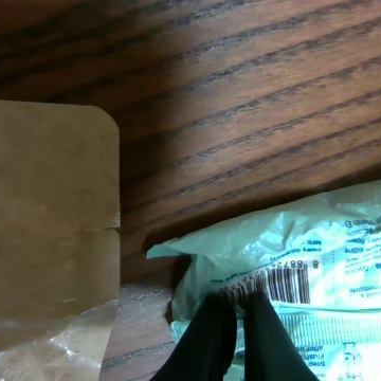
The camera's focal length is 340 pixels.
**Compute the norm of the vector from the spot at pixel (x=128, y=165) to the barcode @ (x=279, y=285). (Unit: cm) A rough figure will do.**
~5 cm

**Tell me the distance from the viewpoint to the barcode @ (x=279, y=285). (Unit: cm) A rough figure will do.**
~9 cm

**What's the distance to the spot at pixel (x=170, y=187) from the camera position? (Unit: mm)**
~87 mm

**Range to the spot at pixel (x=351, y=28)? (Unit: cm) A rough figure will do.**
~8 cm

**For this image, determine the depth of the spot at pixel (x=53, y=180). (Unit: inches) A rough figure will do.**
~3 in

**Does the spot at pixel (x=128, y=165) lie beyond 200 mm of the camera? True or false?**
False

